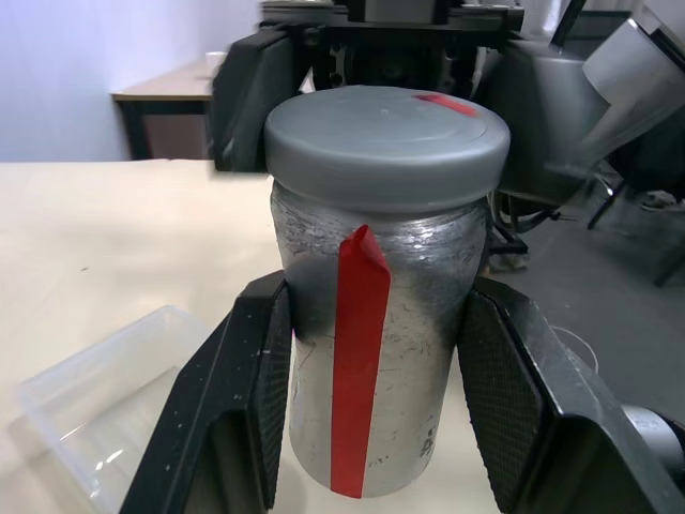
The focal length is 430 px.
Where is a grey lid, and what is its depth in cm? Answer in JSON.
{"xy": [355, 147], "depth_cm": 6.8}
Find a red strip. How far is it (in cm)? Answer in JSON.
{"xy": [362, 268], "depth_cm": 7.3}
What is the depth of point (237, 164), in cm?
6.9
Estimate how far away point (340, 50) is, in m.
0.127
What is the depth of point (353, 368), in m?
0.086
